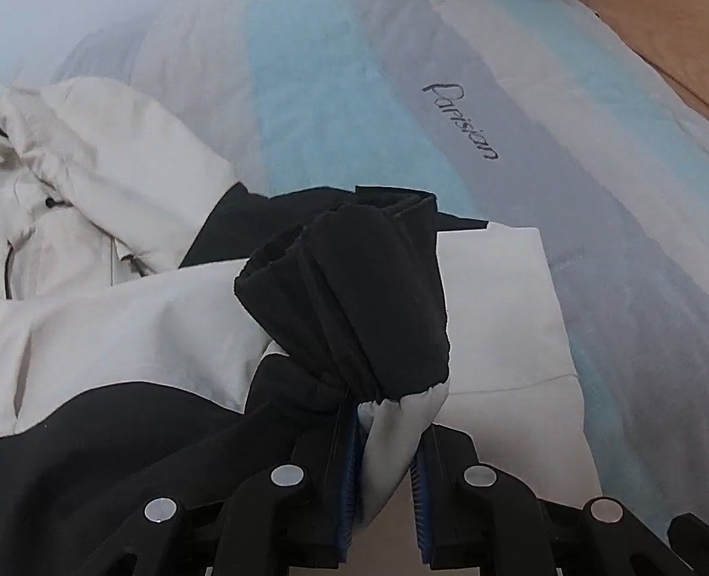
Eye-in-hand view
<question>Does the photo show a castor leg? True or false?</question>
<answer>False</answer>
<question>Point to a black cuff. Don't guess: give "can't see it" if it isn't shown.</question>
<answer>(360, 298)</answer>
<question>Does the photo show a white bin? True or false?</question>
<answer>False</answer>
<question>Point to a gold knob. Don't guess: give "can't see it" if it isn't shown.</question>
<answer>can't see it</answer>
